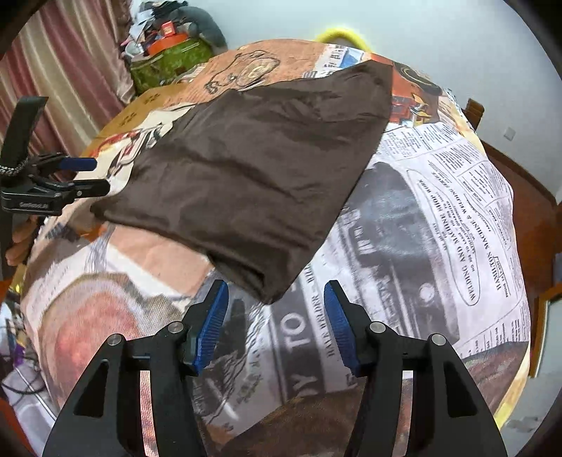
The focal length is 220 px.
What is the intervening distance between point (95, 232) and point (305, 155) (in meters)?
0.231

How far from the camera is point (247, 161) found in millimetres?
211

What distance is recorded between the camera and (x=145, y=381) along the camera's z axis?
0.315 feet

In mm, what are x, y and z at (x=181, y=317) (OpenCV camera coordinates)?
(-64, 56, 129)

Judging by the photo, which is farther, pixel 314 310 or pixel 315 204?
pixel 315 204

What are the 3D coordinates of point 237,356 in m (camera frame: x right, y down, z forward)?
(-0.024, 0.076, 0.118)

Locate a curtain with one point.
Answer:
(59,88)

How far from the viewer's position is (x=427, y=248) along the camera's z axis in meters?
0.139

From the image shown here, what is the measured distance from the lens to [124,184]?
22.7cm

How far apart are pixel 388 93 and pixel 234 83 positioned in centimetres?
43.8

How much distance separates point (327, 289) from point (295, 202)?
97mm

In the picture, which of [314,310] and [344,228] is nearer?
[314,310]

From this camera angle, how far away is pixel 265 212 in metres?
0.185

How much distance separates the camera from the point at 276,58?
1.547 ft

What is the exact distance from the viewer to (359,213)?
171 mm

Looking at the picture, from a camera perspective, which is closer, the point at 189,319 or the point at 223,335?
the point at 189,319

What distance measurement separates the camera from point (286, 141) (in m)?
0.209

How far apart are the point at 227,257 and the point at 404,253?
0.136 metres
